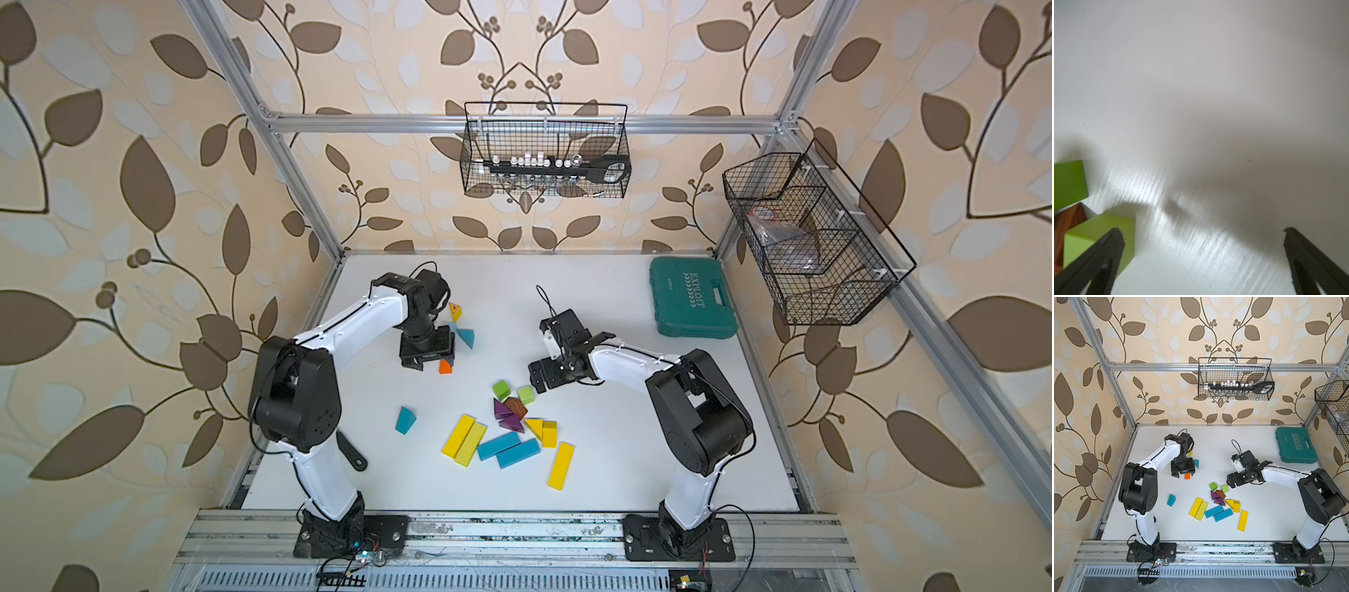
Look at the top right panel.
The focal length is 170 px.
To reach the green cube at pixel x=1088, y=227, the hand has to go left.
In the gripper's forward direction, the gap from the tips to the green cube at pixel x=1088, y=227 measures 0.5 inches.
